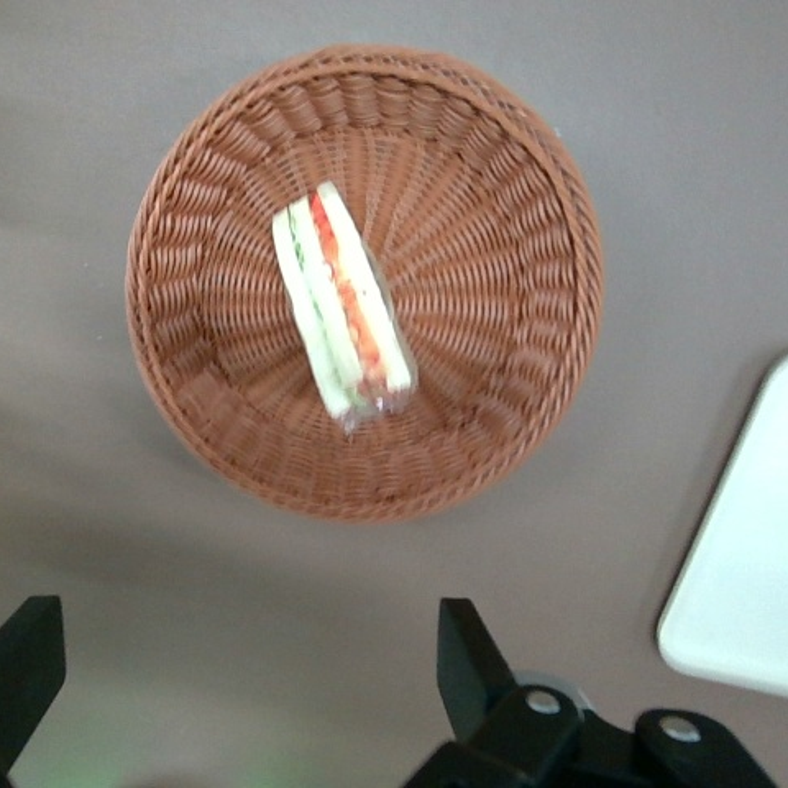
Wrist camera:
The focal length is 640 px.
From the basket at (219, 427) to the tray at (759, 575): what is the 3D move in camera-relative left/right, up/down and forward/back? 40.5 centimeters to the right, 11.4 centimeters down, 4.0 centimeters forward.
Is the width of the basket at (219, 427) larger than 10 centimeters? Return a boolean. True
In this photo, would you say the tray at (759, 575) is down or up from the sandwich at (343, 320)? Down.
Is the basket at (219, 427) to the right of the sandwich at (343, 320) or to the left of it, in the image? Left.
